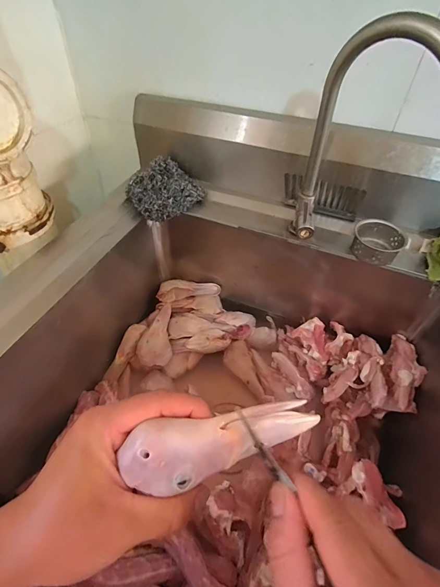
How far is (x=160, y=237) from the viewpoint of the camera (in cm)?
63.6

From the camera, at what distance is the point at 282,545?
17.3cm

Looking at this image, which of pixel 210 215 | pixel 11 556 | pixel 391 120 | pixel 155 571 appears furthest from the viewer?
pixel 210 215

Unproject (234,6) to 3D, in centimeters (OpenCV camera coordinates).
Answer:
(2.2, -42.0, 46.8)

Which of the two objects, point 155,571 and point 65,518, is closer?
point 65,518

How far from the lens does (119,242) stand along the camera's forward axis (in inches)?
20.60

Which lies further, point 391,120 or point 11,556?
point 391,120

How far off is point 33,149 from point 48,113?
7.8cm

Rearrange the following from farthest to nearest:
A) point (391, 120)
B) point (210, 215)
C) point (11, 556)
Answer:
point (210, 215) > point (391, 120) > point (11, 556)

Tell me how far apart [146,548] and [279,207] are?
0.550 meters

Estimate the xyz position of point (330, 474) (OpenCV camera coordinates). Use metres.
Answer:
(0.158, 0.258, 0.458)

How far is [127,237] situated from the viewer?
1.774 feet

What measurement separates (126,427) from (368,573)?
144 mm

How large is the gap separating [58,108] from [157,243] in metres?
0.339

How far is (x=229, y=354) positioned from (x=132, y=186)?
0.356 meters

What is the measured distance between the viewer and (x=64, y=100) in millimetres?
640

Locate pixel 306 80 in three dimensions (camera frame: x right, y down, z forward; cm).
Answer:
(13.0, -32.0, 48.0)

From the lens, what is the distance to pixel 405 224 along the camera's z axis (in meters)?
0.575

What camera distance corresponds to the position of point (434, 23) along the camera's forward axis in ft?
0.859

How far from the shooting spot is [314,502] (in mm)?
178

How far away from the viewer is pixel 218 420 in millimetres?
206

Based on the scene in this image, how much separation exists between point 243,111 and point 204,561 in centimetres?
66.5

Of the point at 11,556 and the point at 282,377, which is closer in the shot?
the point at 11,556
